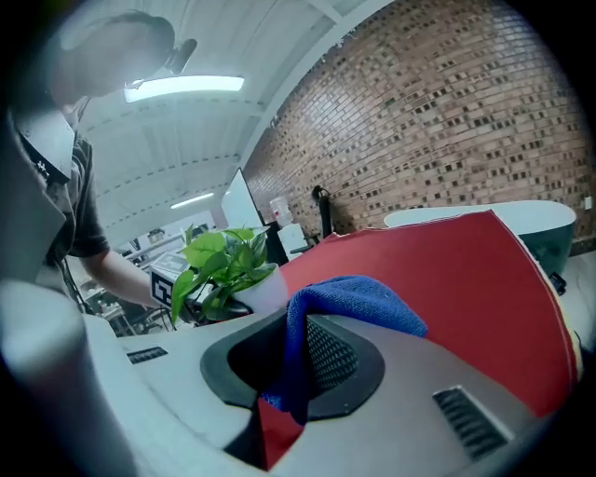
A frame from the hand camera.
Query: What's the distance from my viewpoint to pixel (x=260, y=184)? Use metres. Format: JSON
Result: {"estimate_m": 2.82}
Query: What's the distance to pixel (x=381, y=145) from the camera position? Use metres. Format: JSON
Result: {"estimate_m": 1.03}
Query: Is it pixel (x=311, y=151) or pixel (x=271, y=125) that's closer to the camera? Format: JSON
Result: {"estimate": "pixel (x=311, y=151)"}
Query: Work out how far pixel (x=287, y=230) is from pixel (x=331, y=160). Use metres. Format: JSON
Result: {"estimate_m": 1.16}
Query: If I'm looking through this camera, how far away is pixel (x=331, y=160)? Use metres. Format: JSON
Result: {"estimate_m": 1.47}
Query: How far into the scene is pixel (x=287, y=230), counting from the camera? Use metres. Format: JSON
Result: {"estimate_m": 2.14}
